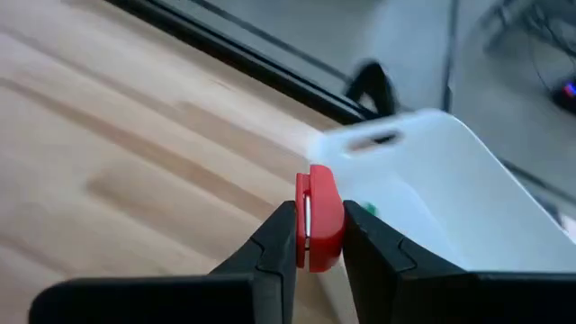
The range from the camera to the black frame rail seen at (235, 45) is 309 millimetres.
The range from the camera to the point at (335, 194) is 104 millimetres.
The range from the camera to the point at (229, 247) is 213 millimetres.
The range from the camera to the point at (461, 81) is 2207 millimetres.
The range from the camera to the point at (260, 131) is 278 millimetres.
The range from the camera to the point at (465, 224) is 246 millimetres.
